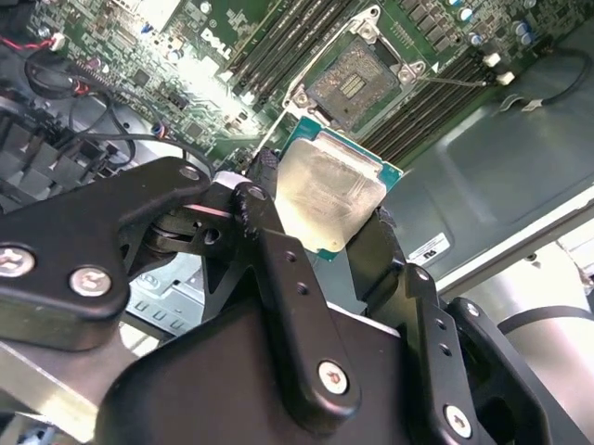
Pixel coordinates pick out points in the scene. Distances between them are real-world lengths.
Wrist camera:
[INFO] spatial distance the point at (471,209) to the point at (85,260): 24.6 centimetres
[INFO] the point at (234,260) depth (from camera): 9.8 centimetres
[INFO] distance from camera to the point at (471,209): 25.2 centimetres
